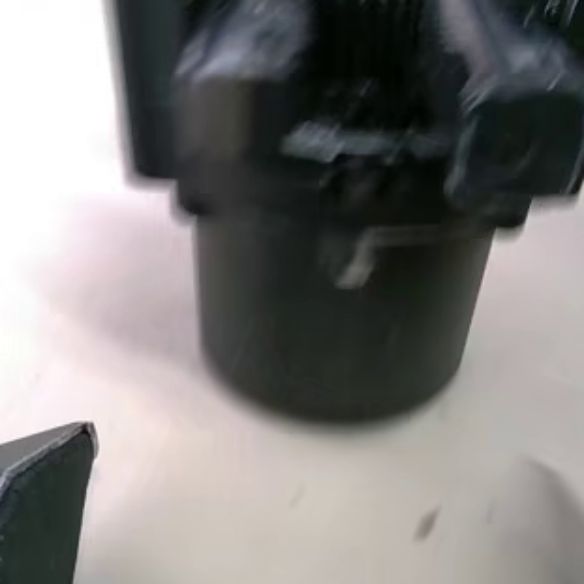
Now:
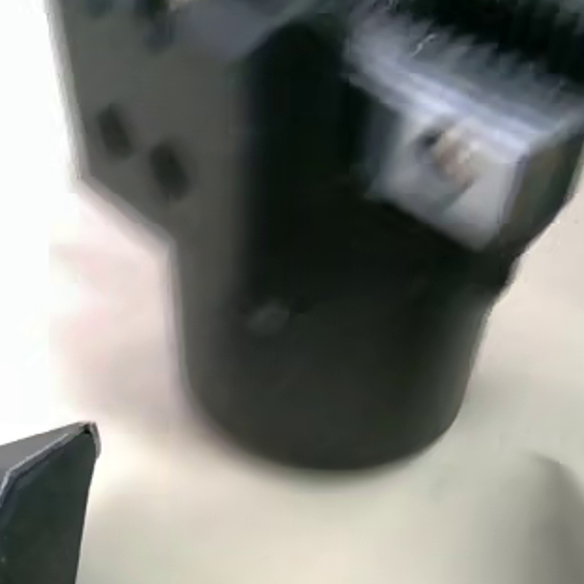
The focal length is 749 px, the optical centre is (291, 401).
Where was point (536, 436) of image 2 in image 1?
[533, 388]
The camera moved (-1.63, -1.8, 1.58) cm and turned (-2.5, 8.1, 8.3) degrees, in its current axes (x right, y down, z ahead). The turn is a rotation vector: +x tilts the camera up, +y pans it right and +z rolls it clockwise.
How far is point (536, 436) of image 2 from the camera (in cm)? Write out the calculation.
Same point in image 1: (533, 388)
Lens distortion: small
With the camera's turn undone = (533, 388) rotated by (2.5, -8.1, -8.3) degrees = (415, 330)
Parallax in x = 415 - 536 = -121 px
Pixels from centre = 415 - 291 = 124 px
Depth = (focal length * move right - pixels from centre * move ahead) / parallax = (749 * (-1.63) - 124 * 1.58) / (-121) = (-1220.87 - 195.92) / (-121) = -1416.79 / (-121) = 11.7 cm
